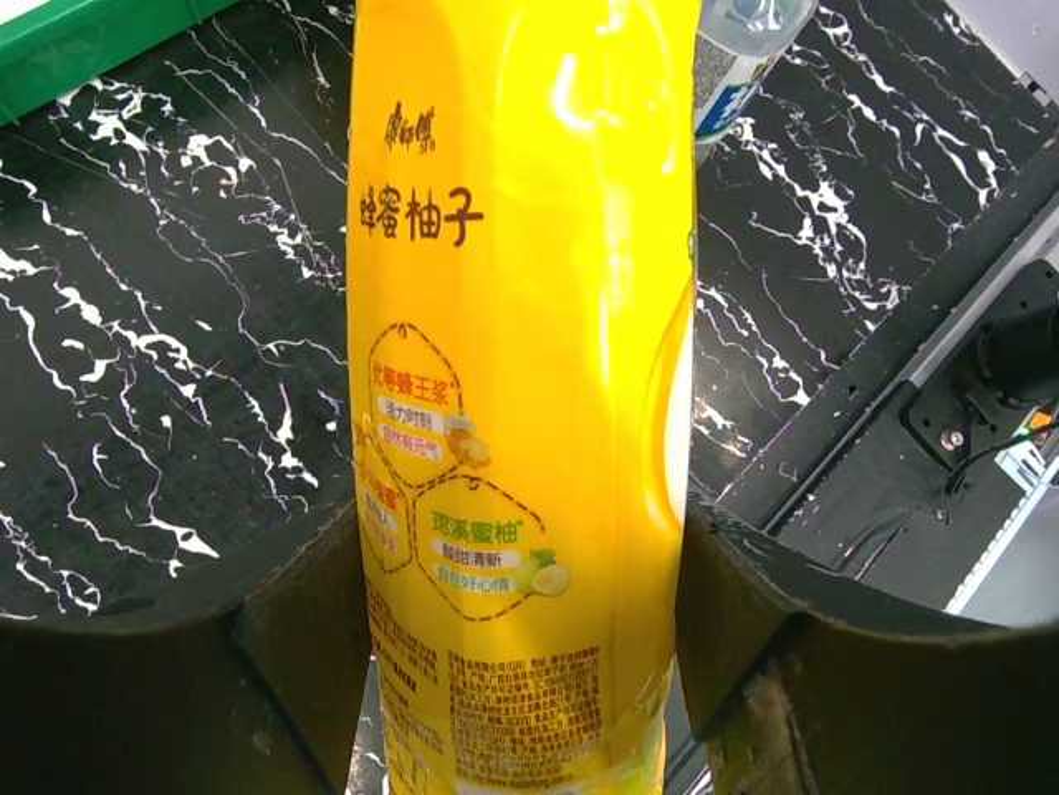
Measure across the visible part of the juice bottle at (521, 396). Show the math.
Actual size ≈ 5.3 cm
Edges: (349, 393), (690, 400)
Size in pixels = √((690 − 349)² + (400 − 393)²) = 341 px
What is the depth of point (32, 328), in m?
0.359
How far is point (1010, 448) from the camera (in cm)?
47.1
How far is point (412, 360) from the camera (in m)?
0.089
